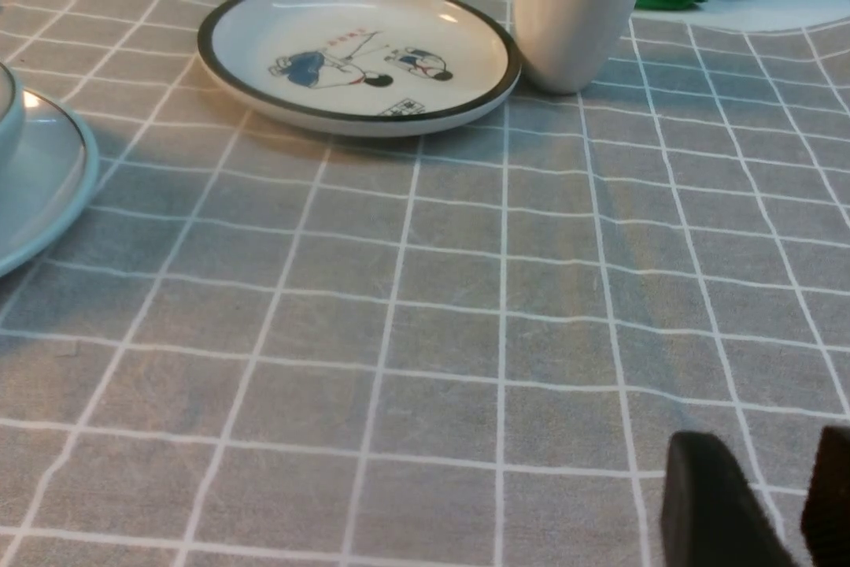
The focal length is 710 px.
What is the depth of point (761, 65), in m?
0.552
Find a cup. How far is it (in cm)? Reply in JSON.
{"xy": [8, 89], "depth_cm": 29.8}
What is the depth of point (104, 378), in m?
0.264
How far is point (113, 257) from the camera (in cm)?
31.0
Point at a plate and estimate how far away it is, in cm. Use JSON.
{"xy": [354, 68], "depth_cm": 44.8}
